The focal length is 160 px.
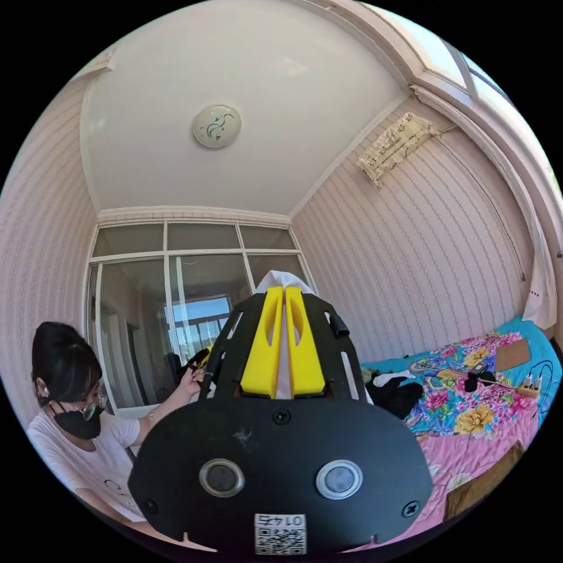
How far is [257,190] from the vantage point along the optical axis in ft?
5.919

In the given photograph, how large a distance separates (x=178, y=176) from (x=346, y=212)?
1863 mm

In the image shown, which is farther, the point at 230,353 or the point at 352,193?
the point at 352,193

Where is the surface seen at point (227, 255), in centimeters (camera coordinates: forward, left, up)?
(194.6, 65.2, 38.1)

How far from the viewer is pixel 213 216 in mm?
1901

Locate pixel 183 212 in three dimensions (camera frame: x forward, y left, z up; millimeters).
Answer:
(1703, 1202, 915)

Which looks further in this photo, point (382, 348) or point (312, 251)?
point (312, 251)

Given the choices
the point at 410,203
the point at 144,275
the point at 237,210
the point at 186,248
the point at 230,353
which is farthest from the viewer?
the point at 237,210

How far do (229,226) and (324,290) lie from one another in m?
1.520

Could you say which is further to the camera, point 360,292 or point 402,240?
point 360,292

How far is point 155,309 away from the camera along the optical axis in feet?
4.638

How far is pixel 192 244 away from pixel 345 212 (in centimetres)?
182.4

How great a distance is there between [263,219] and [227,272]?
0.940 metres

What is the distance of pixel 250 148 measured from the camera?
4.043 ft

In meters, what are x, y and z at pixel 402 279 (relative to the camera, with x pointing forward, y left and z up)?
(1.309, -1.153, 0.066)

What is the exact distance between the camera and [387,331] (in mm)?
1468

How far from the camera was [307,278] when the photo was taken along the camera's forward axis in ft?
7.256

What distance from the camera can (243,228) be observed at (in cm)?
213.8

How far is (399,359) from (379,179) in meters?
1.727

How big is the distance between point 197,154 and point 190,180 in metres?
0.331

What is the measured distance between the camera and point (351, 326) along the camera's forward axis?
1.830m

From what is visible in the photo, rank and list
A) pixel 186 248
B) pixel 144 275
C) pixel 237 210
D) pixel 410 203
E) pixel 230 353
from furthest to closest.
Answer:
pixel 237 210 → pixel 186 248 → pixel 144 275 → pixel 410 203 → pixel 230 353

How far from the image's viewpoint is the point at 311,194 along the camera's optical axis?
202.1 cm
